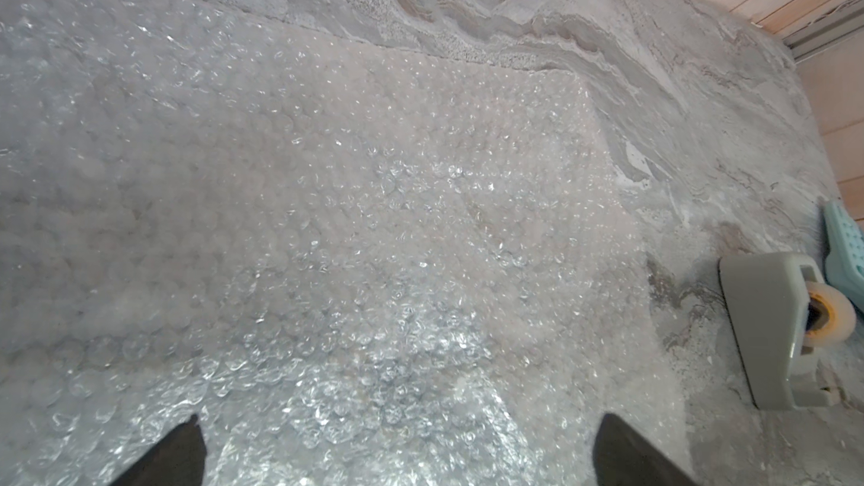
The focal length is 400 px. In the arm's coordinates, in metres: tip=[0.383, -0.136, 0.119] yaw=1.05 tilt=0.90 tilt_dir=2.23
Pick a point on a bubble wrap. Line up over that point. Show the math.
Bubble wrap: pixel (266, 226)
Where the gripper would land: (303, 397)
Gap right in the image: about -0.023 m
Gap up in the image: about 0.073 m
Image right, in the arm's axes = (cos(yaw), sin(yaw)) = (cos(1.05), sin(1.05)) = (0.498, 0.867)
Image up, in the arm's axes = (-sin(yaw), cos(yaw)) = (-0.867, 0.498)
Move = gap right * image right + gap up * image up = -0.023 * (0.498, 0.867) + 0.073 * (-0.867, 0.498) = (-0.075, 0.016) m
New position = tip + move = (0.383, -0.136) + (-0.075, 0.016) = (0.308, -0.120) m
Length of the move = sqrt((-0.075)^2 + 0.016^2) = 0.077 m
Lined up before the move (within 0.02 m)? 0.077 >= 0.02, so no
